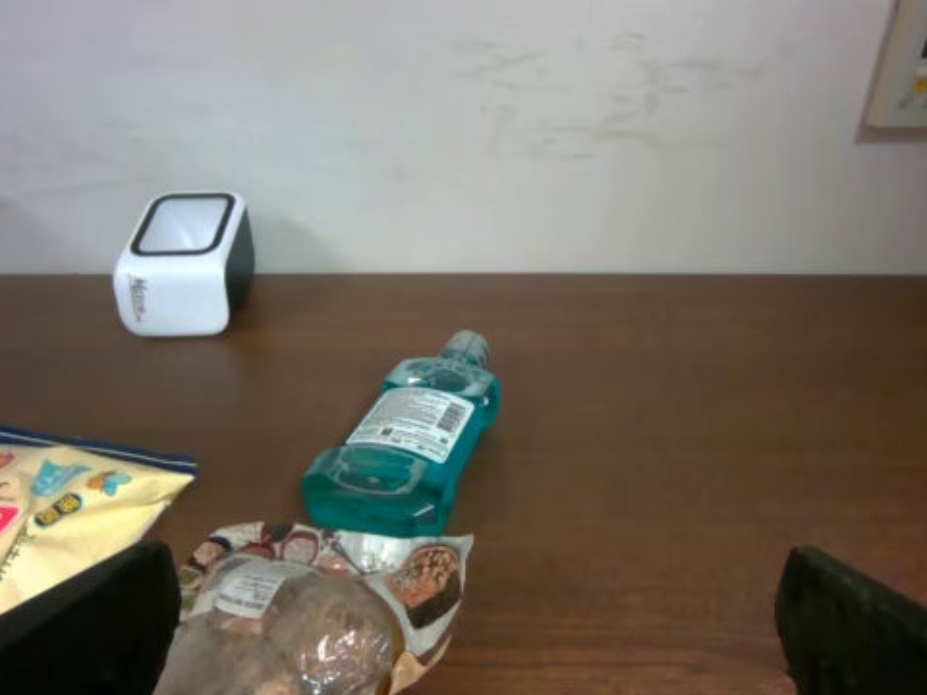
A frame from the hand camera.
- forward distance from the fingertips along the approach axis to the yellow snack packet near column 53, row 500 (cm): 16.7
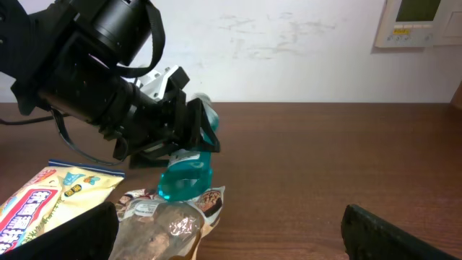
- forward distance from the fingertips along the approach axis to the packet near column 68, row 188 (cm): 16.5
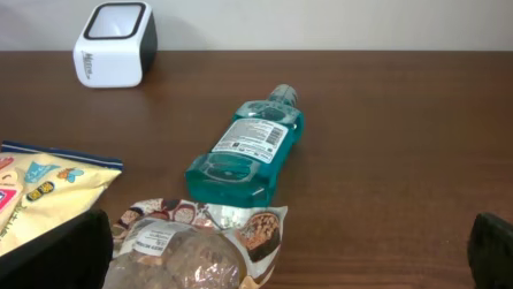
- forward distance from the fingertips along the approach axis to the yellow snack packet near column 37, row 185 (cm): 16.7
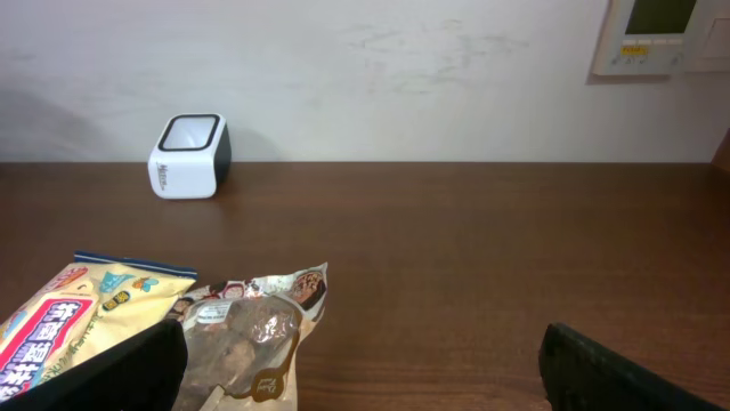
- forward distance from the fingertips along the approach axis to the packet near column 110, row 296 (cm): 16.7
